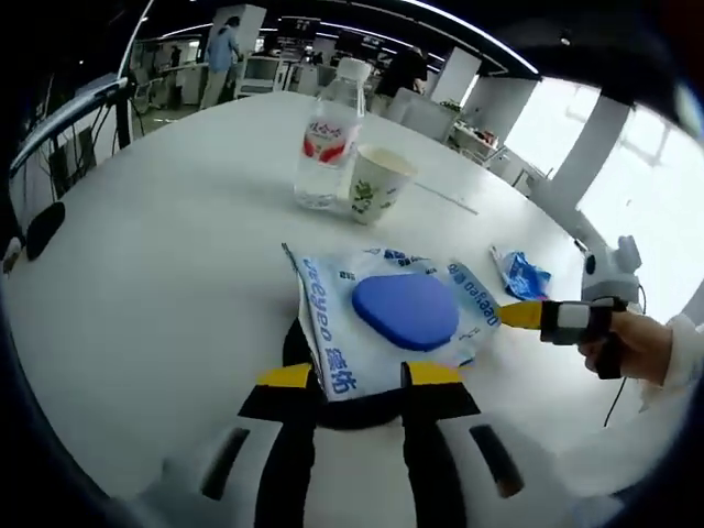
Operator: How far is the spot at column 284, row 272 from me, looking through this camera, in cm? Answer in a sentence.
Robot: The depth of the spot at column 284, row 272 is 19.8 centimetres.
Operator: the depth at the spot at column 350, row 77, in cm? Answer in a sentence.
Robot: Seen from the camera, the spot at column 350, row 77 lies at a depth of 16.9 centimetres.
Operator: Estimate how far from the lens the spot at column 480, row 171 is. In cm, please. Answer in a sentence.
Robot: The spot at column 480, row 171 is at a depth of 80.8 centimetres.
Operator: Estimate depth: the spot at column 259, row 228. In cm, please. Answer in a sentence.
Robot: The spot at column 259, row 228 appears at a camera distance of 22.2 centimetres.
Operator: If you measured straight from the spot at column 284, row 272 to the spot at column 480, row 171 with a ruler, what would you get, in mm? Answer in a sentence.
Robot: The Euclidean distance from the spot at column 284, row 272 to the spot at column 480, row 171 measures 910 millimetres.
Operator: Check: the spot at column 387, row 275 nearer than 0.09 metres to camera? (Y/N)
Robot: N
